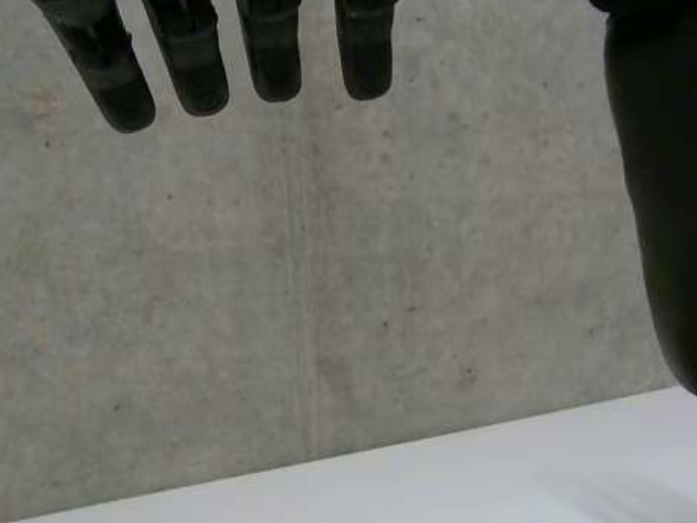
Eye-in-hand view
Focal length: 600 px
[request] how far the spot at pixel (471, 76) from the spot at pixel (256, 476)
[cm] Just the number.
[reply] 54.4
[request] From this vantage point, how far off is the spot at pixel (471, 76)? [cm] Just the number.
[reply] 74.0
[request] How far off is the spot at pixel (297, 387) from whoever took this picture? [cm] Just the number.
[reply] 69.6
[request] Not the pixel distance, the real one: how far is the spot at pixel (297, 387) from the spot at pixel (232, 108)? [cm] Just the number.
[reply] 32.1
